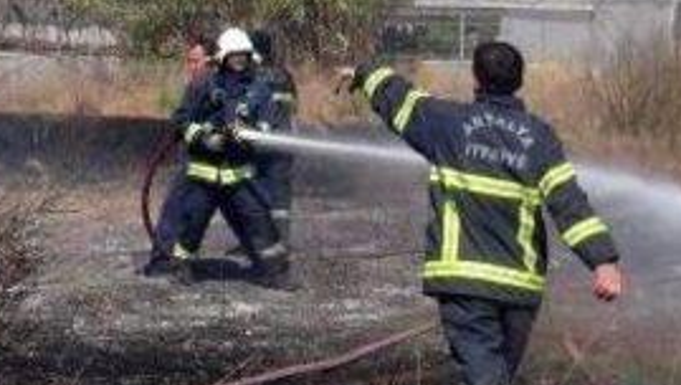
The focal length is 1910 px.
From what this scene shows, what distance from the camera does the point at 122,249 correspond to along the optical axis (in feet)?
40.7

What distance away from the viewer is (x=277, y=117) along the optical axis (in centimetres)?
1032

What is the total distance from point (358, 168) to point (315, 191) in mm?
1423

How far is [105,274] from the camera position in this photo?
11.2m

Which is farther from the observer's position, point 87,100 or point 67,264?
point 87,100

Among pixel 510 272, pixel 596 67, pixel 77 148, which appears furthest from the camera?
pixel 596 67

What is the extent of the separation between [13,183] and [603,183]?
198 inches

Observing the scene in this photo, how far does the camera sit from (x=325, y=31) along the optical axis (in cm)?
2623

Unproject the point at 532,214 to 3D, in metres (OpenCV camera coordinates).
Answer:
(0.62, 0.07, 6.18)

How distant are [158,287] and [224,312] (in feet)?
2.56

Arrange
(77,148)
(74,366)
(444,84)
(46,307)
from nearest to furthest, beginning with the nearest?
(74,366) < (46,307) < (77,148) < (444,84)

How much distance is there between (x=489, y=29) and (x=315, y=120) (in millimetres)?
11860

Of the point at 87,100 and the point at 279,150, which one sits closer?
the point at 279,150

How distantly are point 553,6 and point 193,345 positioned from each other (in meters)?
25.6

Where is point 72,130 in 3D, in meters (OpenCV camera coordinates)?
(-2.69, -0.62, 19.10)

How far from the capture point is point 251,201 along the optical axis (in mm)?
10463

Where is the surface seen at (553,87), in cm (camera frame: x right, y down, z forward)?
(247, -122, 2226)

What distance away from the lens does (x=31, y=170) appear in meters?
16.9

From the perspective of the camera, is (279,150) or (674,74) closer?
(279,150)

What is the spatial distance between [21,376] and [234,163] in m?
2.62

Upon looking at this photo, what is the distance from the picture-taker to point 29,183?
633 inches

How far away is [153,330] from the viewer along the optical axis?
9.38 meters

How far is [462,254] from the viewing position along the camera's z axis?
20.0 ft
